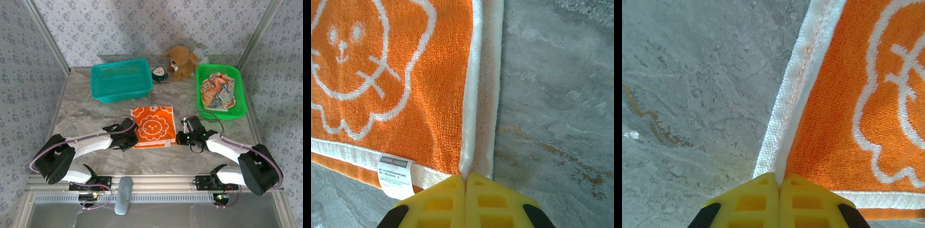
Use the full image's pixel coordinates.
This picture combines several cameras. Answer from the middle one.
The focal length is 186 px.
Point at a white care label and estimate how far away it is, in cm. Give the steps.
Location: (396, 175)
Endpoints: (393, 156), (397, 199)
Size in the image = sqrt((397 - 393)**2 + (199 - 156)**2) = 43 px
Real size ~ 3.0 cm
Depth = focal length * real size / size in the image = 186 * 3.0 / 43 = 13.0 cm
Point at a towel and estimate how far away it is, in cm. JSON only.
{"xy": [405, 95], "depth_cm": 12.3}
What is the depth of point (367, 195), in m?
0.160
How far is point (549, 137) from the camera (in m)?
0.091
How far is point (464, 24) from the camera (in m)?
0.103
